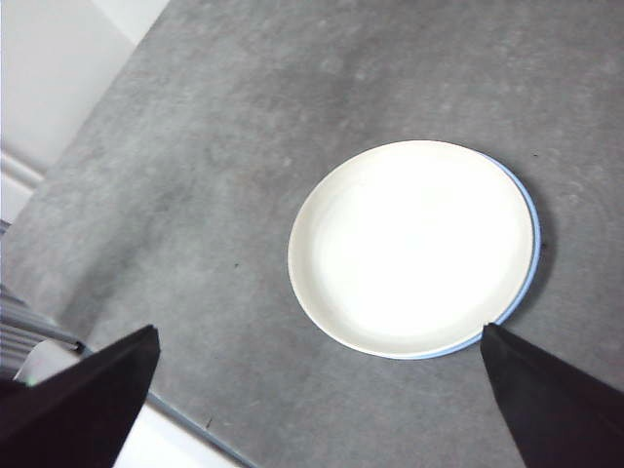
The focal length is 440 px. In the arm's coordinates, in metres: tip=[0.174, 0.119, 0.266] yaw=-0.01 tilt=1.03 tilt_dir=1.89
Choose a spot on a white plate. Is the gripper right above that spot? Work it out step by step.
White plate: at (414, 243)
Going straight down, the gripper lands at: (486, 448)
Gap right in the image ≈ -0.027 m
Gap up in the image ≈ 0.165 m
Image right, in the arm's axes = (cos(yaw), sin(yaw)) = (cos(-0.01), sin(-0.01)) = (1.000, -0.010)
Image up, in the arm's axes = (-sin(yaw), cos(yaw)) = (0.010, 1.000)
Move = gap right × image right + gap up × image up = -0.027 × (1.000, -0.010) + 0.165 × (0.010, 1.000) = (-0.025, 0.165) m
Goal = tip + move = (0.174, 0.119) + (-0.025, 0.165) = (0.149, 0.284) m
Distance to move = √((-0.025)² + 0.165²) = 0.167 m
Lined up (within 0.02 m)? 0.167 ≥ 0.02, so no
